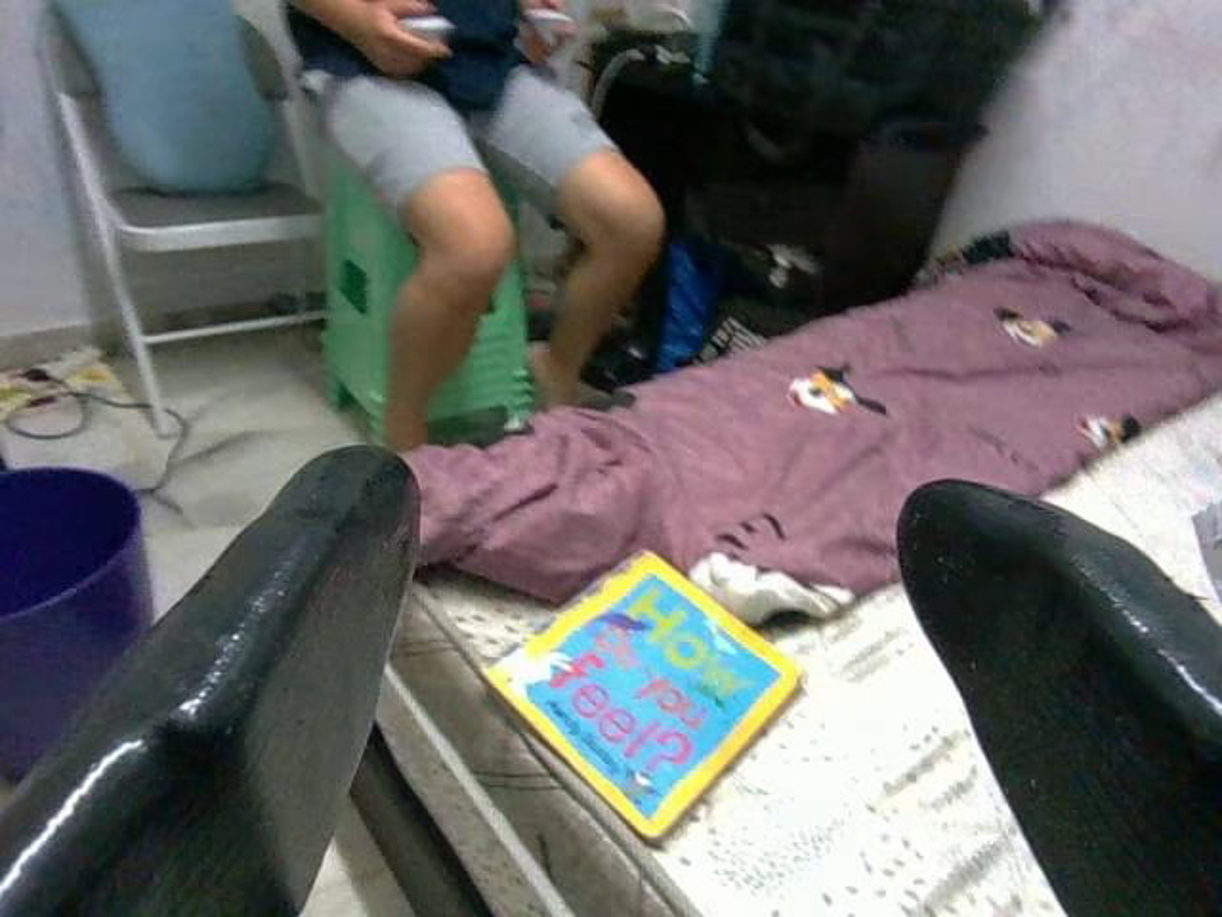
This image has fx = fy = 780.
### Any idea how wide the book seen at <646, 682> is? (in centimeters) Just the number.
16.6

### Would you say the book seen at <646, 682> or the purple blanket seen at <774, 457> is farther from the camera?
purple blanket

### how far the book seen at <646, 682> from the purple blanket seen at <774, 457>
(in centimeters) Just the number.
35.0

